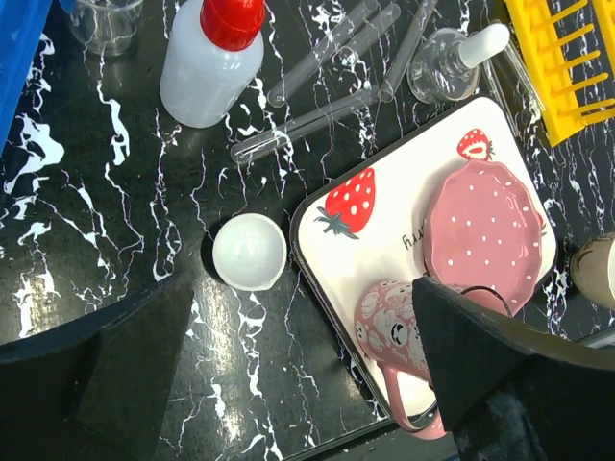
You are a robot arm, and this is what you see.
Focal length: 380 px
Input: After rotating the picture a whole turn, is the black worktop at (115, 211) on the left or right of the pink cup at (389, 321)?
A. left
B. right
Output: A.
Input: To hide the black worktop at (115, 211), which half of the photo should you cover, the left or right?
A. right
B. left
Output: B.
